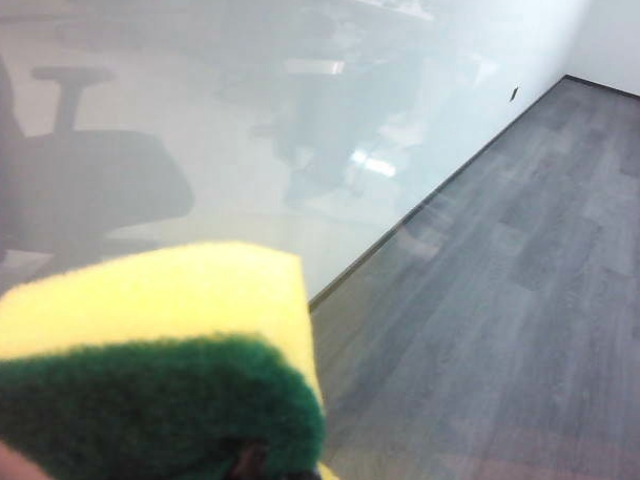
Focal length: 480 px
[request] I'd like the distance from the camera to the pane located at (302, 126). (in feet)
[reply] 3.4 feet.
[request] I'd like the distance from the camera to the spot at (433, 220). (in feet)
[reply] 7.7 feet.
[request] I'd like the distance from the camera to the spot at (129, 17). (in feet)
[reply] 1.9 feet.
